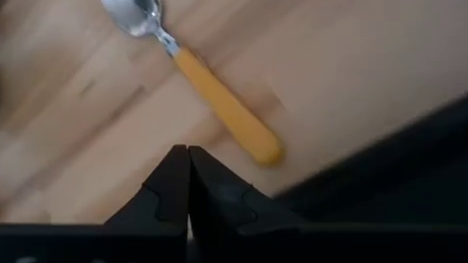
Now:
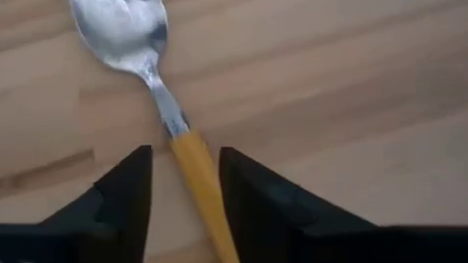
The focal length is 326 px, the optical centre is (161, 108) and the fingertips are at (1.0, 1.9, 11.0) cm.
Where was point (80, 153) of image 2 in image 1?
[137, 88]
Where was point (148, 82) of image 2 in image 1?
[157, 34]
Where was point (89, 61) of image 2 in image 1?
[128, 39]
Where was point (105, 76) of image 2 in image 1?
[138, 43]
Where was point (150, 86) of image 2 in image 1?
[158, 36]
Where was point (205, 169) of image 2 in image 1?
[191, 65]
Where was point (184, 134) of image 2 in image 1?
[178, 52]
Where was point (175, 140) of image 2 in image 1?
[176, 58]
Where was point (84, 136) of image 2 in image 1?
[136, 80]
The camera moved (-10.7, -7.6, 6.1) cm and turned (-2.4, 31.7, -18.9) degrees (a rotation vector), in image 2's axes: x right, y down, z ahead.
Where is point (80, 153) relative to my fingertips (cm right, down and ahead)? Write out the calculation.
In image 1: (137, 88)
Lens distortion: small
With the camera's turn undone = (137, 88) rotated by (2.4, -31.7, 18.9) degrees = (-58, 25)
Parallax in x = -58 - 80 = -138 px
Pixels from centre = -58 - 161 = -219 px
Depth = (focal length * move right - pixels from centre * move ahead) / parallax = (326 * (-10.7) - (-219) * 6.1) / (-138) = (-3488.2 - (-1335.9)) / (-138) = -2152.3 / (-138) = 15.6 cm
Right of the camera = (x - centre x) * depth / focal length = (80 - 161) * 15.6 / 326 = -3.9 cm
Down from the camera = (y - centre y) * depth / focal length = (153 - 108) * 15.6 / 326 = 2.2 cm
From the fingertips = (right, down, depth) - fingertips = (-3.9, 2.2, 15.6) - (1.0, 1.9, 11.0) = (-4.9, 0.3, 4.6) cm
Between the fingers? no
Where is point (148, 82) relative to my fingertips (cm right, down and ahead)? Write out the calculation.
In image 1: (157, 34)
Lens distortion: small
With the camera's turn undone = (157, 34) rotated by (2.4, -31.7, 18.9) degrees = (-9, -24)
Parallax in x = -9 - 148 = -157 px
Pixels from centre = -9 - 161 = -170 px
Depth = (focal length * move right - pixels from centre * move ahead) / parallax = (326 * (-10.7) - (-170) * 6.1) / (-157) = (-3488.2 - (-1037)) / (-157) = -2451.2 / (-157) = 15.6 cm
Right of the camera = (x - centre x) * depth / focal length = (148 - 161) * 15.6 / 326 = -0.6 cm
Down from the camera = (y - centre y) * depth / focal length = (82 - 108) * 15.6 / 326 = -1.2 cm
From the fingertips = (right, down, depth) - fingertips = (-0.6, -1.2, 15.6) - (1.0, 1.9, 11.0) = (-1.6, -3.1, 4.6) cm
Between the fingers? no
